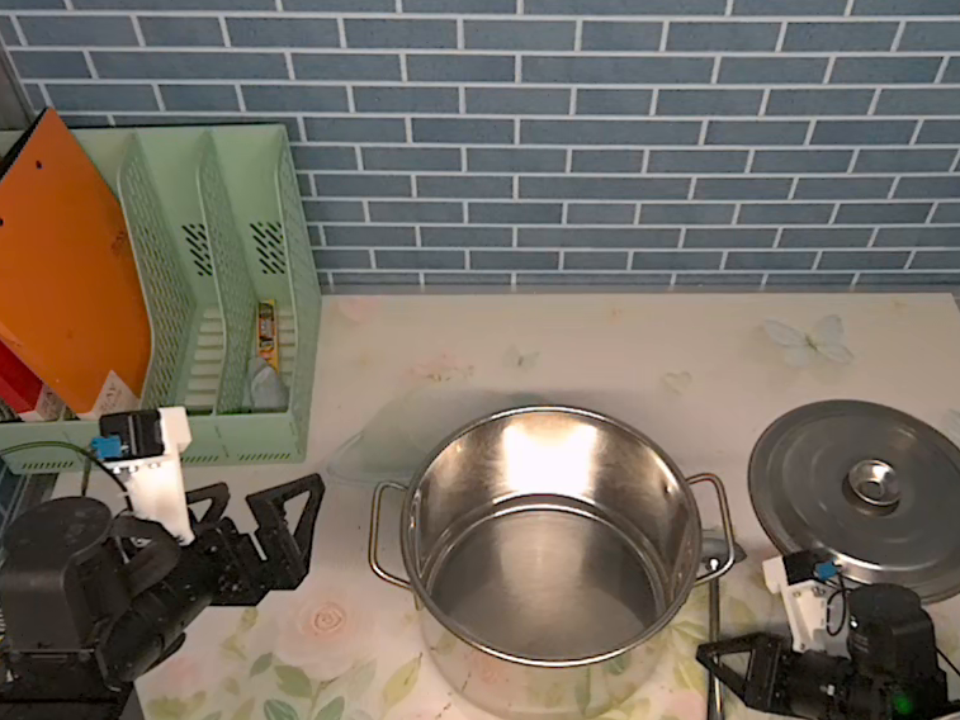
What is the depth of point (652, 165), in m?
1.112
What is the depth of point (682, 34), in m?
0.982
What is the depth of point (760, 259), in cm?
123.6
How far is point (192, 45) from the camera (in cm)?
99.5
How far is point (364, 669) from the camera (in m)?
0.903
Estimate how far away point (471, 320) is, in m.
1.221
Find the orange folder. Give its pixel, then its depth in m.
(56, 275), 1.017 m
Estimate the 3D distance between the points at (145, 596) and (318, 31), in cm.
64.3
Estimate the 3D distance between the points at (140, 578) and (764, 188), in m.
0.855
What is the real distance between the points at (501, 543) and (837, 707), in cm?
35.0
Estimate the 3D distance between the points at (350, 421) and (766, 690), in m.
0.548
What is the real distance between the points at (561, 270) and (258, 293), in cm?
39.5
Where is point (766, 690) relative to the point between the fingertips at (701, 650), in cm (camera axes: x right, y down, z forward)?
3.4, 0.2, -10.5
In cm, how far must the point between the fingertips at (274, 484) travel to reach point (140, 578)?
14.2
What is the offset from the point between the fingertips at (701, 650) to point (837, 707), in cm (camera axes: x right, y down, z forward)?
9.1, 1.4, -11.3
